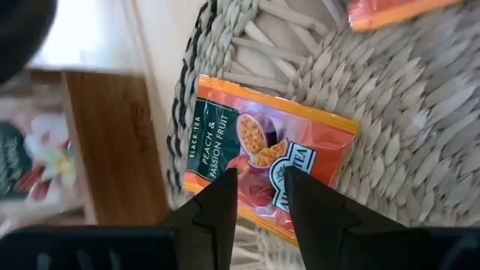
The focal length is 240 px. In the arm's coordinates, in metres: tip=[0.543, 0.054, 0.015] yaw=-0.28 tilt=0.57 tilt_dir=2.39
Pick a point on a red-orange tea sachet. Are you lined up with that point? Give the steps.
Red-orange tea sachet: pixel (262, 162)
Where the gripper would land: (263, 179)
Error right in the image ≈ 0.001 m
Error up in the image ≈ 0.009 m
Image right, in the arm's axes = (cos(yaw), sin(yaw)) = (cos(-0.28), sin(-0.28)) = (0.961, -0.276)
Image up, in the arm's axes = (-sin(yaw), cos(yaw)) = (0.276, 0.961)
Move = error right × image right + error up × image up = 0.001 × (0.961, -0.276) + 0.009 × (0.276, 0.961) = (0.003, 0.008) m
Goal = tip + move = (0.543, 0.054) + (0.003, 0.008) = (0.546, 0.062) m
Length of the move = √(0.003² + 0.008²) = 0.009 m
Lined up (within 0.02 m)? 0.009 < 0.02, so yes
